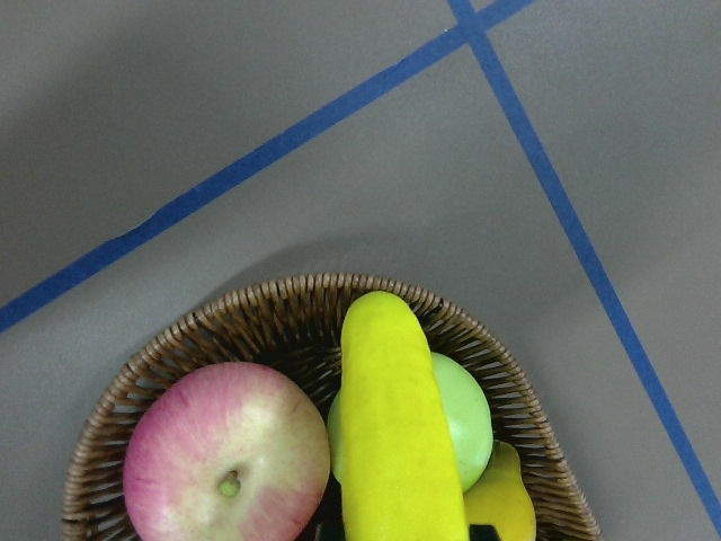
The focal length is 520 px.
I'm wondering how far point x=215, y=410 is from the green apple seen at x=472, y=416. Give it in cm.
roughly 10.7 cm

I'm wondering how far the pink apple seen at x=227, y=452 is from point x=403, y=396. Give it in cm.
roughly 7.4 cm

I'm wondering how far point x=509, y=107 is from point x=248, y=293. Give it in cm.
roughly 16.5 cm

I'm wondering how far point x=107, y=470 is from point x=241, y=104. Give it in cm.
roughly 17.8 cm

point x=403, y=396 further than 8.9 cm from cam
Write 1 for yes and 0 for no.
1

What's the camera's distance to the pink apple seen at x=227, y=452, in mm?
roughly 195 mm

